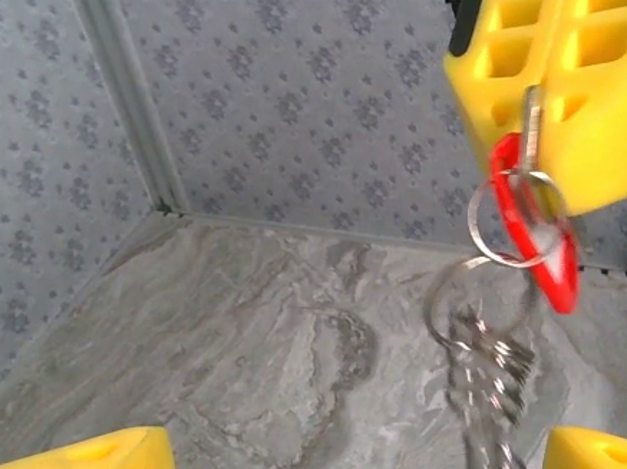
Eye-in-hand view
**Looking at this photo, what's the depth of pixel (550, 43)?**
Approximately 4.4in.

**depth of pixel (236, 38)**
Its depth is about 29.4in.

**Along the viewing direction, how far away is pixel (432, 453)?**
21.1in or so.

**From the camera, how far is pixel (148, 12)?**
The camera is 30.2in from pixel (148, 12).

